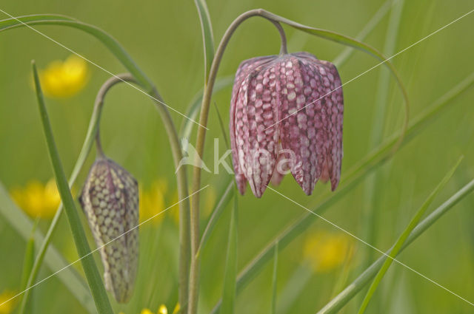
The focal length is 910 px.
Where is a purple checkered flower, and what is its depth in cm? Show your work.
Pixel: (286, 122)
Endpoints: (278, 182), (290, 54)
Apparent size = sqrt((290 - 278)^2 + (182 - 54)^2) = 129 px
Real size ≈ 3.3 cm
Depth = focal length * real size / apparent size = 910 * 3.3 / 129 = 23.3 cm
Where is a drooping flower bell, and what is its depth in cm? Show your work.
Pixel: (113, 224)
Endpoints: (103, 156), (125, 301)
Apparent size = sqrt((125 - 103)^2 + (301 - 156)^2) = 147 px
Real size ≈ 4.1 cm
Depth = focal length * real size / apparent size = 910 * 4.1 / 147 = 25.4 cm
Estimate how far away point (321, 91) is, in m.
0.23
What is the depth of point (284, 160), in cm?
23.7
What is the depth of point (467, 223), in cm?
30.5
